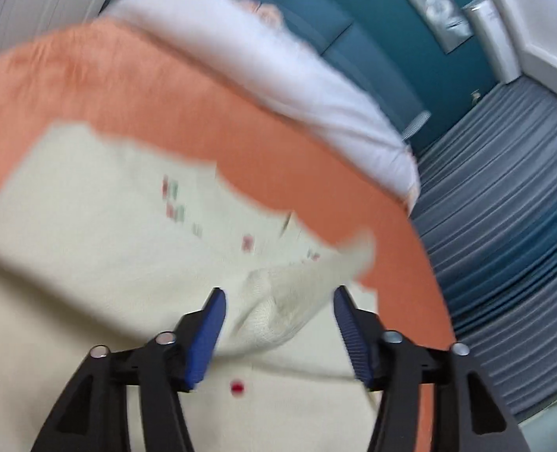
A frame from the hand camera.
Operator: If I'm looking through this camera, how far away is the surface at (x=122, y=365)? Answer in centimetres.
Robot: ~6.0 centimetres.
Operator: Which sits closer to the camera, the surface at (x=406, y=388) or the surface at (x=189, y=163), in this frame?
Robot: The surface at (x=406, y=388).
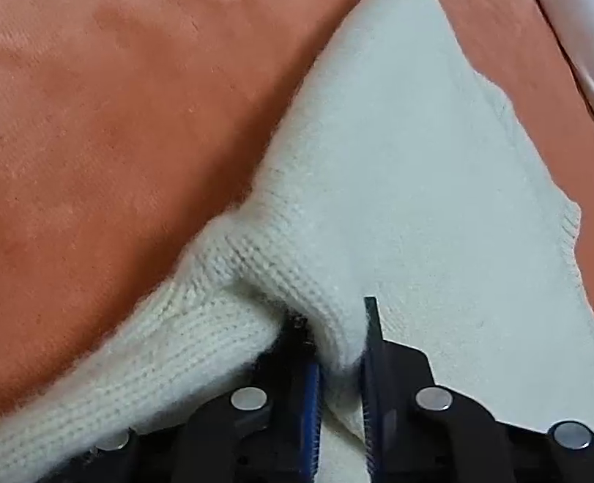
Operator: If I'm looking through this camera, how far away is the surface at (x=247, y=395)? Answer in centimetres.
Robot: ~8.2 centimetres.
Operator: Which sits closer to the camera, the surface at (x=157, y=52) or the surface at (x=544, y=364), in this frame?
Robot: The surface at (x=157, y=52).
